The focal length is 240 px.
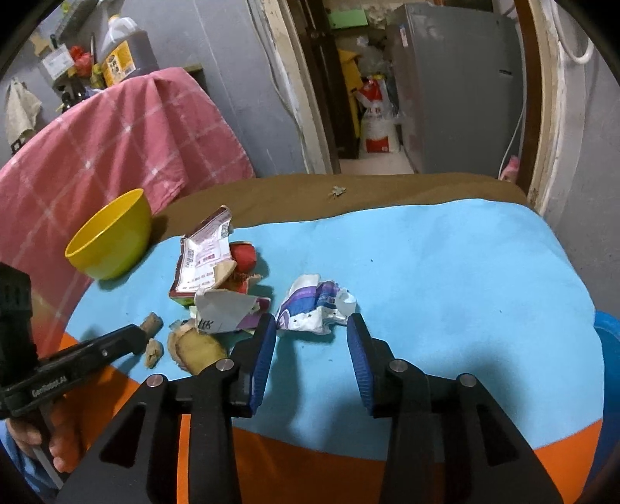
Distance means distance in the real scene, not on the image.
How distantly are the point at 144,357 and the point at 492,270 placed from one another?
0.232 metres

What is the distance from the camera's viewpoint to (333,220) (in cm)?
16.6

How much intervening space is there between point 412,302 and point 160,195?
43.5 cm

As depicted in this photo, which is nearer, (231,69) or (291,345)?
(291,345)

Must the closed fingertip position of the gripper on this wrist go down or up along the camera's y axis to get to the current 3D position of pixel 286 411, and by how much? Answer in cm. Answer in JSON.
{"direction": "down", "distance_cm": 3.8}

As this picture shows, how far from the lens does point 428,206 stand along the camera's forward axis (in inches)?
5.52

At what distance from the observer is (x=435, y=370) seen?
81mm

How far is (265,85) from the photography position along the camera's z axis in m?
0.466

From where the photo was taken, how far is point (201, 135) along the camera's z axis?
17.35 inches

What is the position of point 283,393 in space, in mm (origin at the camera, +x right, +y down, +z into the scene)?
(-12, 68, 106)

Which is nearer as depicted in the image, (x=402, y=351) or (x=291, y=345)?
(x=402, y=351)

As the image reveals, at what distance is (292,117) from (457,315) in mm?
587

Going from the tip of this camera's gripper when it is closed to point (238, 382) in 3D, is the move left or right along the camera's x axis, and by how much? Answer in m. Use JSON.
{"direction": "left", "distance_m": 0.024}

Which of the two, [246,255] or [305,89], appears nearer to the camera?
[246,255]

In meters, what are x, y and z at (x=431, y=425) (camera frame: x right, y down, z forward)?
(0.034, 0.045, 0.046)

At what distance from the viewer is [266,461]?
7.9 centimetres

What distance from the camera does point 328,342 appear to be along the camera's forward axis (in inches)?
4.68

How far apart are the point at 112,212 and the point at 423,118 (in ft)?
3.266

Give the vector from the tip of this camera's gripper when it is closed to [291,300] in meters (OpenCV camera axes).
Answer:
(-0.009, -0.015, -0.010)

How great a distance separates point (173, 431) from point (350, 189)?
0.631ft

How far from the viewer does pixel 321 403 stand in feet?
0.312

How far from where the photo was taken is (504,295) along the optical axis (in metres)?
0.082

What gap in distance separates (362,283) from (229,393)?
0.302ft

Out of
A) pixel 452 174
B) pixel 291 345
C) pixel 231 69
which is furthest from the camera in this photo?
pixel 231 69

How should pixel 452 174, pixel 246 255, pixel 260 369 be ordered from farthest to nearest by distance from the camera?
pixel 452 174 → pixel 246 255 → pixel 260 369

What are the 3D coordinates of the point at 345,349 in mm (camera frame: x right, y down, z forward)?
(19, 45, 112)

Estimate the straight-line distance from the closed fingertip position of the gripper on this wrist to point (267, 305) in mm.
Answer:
27
